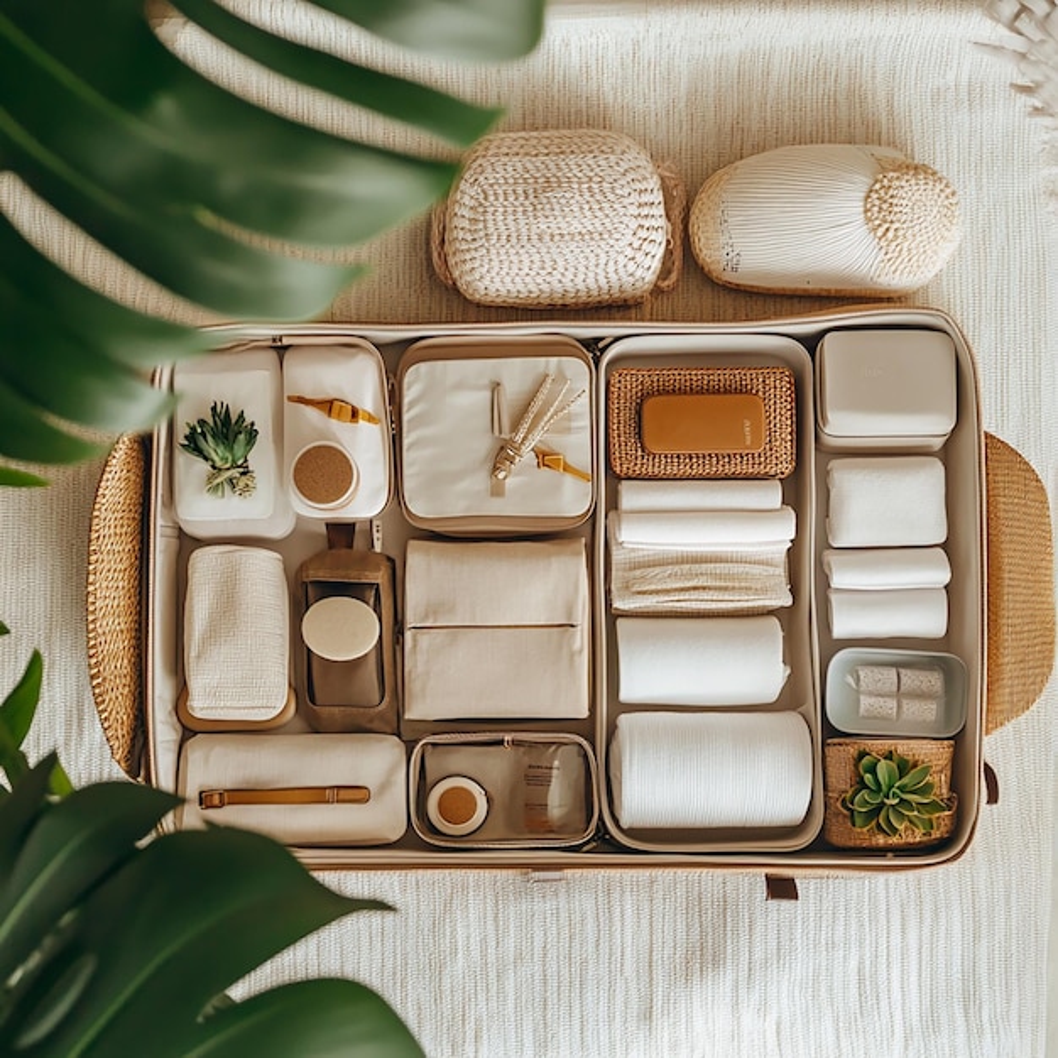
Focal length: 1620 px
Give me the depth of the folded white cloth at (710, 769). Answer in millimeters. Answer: Approx. 1343 millimeters
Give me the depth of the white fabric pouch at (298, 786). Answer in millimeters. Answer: Approx. 1351 millimeters
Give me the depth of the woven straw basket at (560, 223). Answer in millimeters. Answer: Approx. 1322 millimeters
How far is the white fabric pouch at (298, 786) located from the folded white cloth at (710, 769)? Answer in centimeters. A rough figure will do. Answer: Approx. 34 centimeters
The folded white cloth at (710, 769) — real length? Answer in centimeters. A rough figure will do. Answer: Approx. 17 centimeters
